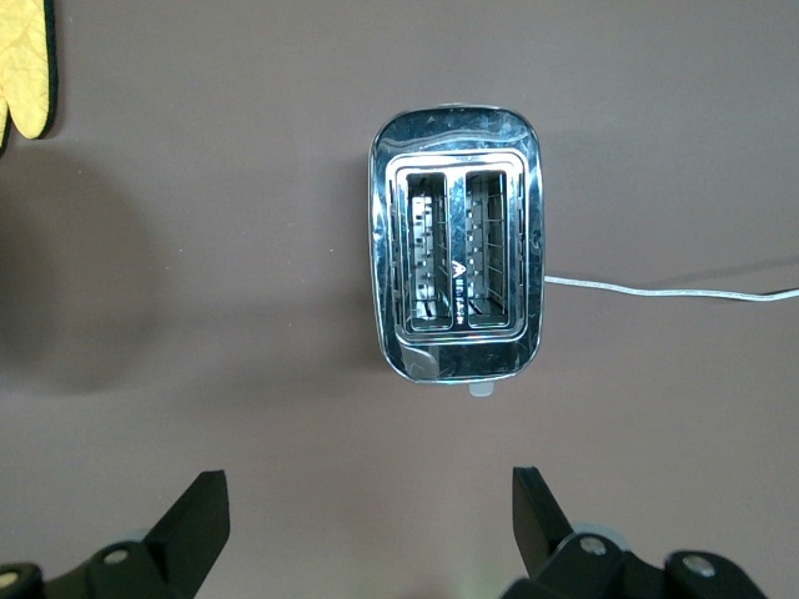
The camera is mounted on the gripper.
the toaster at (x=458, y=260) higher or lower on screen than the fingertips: higher
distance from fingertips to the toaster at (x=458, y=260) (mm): 293
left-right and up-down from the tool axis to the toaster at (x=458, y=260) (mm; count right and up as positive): (64, 65)
